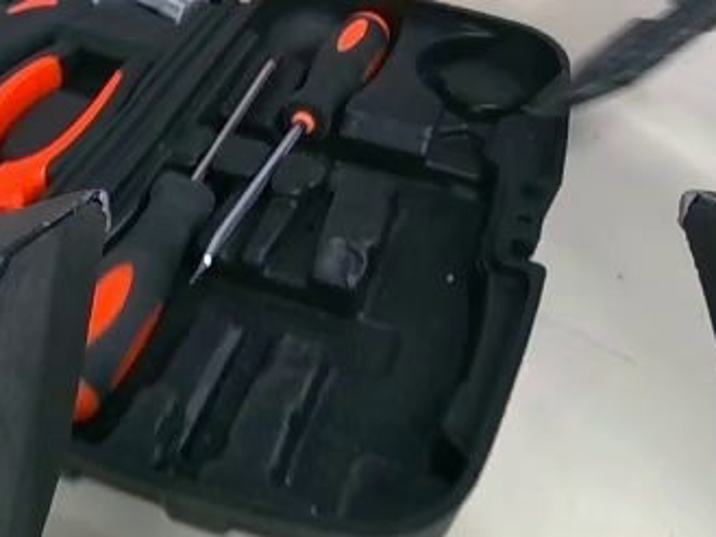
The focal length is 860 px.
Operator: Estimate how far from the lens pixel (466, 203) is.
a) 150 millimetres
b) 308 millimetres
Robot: b) 308 millimetres
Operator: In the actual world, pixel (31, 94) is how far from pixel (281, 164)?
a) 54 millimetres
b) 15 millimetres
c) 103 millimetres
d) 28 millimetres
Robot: c) 103 millimetres
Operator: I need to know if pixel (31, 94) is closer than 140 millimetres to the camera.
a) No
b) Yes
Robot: a) No
